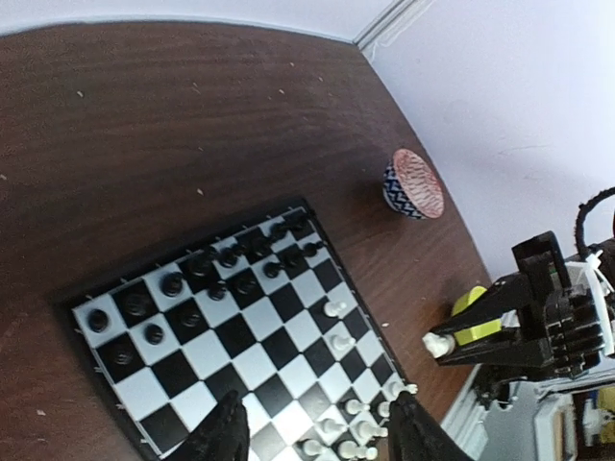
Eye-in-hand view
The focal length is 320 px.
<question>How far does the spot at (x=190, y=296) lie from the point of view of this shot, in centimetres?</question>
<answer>25.4 centimetres</answer>
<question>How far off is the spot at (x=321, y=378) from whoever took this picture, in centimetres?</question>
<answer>29.6 centimetres</answer>
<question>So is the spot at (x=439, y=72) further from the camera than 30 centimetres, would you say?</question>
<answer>Yes</answer>
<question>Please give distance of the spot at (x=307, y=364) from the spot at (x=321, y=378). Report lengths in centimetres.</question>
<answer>2.2 centimetres</answer>
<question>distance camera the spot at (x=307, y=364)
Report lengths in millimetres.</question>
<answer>293 millimetres</answer>
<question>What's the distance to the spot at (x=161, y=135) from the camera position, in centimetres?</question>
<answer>30.5 centimetres</answer>
